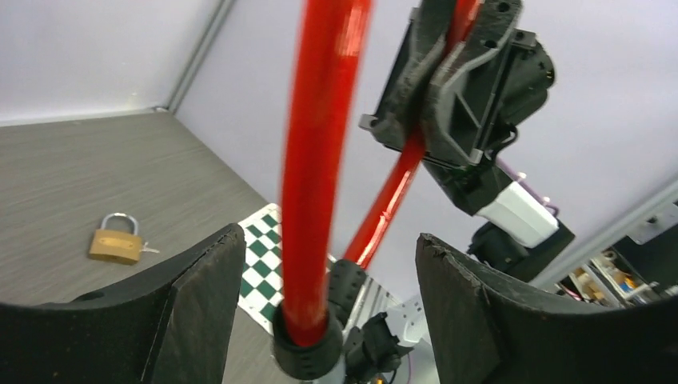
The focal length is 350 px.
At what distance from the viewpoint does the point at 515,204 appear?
40.2 cm

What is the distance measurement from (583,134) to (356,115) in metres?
0.49

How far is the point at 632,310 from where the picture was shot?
0.04 m

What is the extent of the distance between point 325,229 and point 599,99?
84.6 centimetres

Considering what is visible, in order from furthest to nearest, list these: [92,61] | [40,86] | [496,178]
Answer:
[92,61] > [40,86] > [496,178]

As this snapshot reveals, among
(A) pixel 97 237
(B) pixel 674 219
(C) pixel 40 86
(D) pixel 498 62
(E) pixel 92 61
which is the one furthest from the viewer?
(B) pixel 674 219

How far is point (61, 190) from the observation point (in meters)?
0.57

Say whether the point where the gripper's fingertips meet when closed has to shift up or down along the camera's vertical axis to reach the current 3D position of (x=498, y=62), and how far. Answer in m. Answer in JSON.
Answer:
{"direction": "up", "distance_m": 0.096}

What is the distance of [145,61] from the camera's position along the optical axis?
78.1 cm

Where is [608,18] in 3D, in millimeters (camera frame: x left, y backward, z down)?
(-518, -656, -334)

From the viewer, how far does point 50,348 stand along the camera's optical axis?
5.0 cm

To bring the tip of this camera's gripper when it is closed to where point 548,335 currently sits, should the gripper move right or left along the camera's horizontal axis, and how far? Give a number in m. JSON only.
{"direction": "right", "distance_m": 0.038}

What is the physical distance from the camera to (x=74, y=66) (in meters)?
0.65

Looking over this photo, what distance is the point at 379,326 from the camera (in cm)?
61.8

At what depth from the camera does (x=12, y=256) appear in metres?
0.46

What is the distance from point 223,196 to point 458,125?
720 millimetres

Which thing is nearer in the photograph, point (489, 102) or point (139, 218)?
point (489, 102)

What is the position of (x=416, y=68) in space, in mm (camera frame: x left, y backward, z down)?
(-36, -159, -57)

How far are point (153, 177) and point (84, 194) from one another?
0.15 meters

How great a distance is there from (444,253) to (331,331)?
43 millimetres

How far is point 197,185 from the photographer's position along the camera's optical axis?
79.9cm

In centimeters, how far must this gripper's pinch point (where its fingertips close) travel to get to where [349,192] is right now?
75.9

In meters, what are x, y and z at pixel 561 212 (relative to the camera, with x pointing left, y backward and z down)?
(-0.506, -0.778, 0.044)

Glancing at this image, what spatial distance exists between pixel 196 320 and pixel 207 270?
0.047 feet

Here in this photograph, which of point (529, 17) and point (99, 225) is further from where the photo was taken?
point (529, 17)

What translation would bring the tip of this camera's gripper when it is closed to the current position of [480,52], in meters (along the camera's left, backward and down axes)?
(-0.077, -0.031, -0.092)

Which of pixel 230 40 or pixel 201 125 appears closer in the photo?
pixel 230 40
